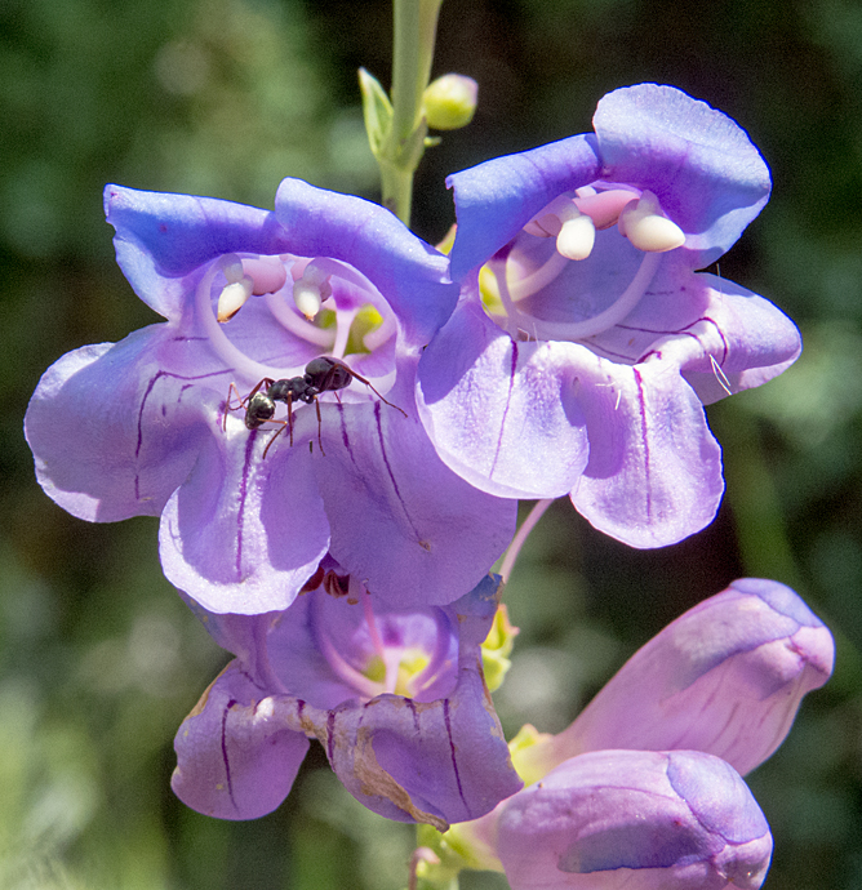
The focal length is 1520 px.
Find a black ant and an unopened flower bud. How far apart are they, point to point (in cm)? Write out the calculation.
Black ant: at (297, 392), depth: about 6.6 cm
Unopened flower bud: at (709, 681), depth: about 7.6 cm
Gap across the image: about 2.4 cm
Depth gap = 7.6 - 6.6 = 1.0 cm
Straight-line distance = sqrt(gap across the image^2 + depth gap^2) = sqrt(2.4^2 + 1.0^2) = 2.6 cm
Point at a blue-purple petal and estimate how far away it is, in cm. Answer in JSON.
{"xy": [405, 510], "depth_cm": 6.4}
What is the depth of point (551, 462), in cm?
6.3
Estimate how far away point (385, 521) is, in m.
0.065
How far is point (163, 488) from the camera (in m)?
0.068
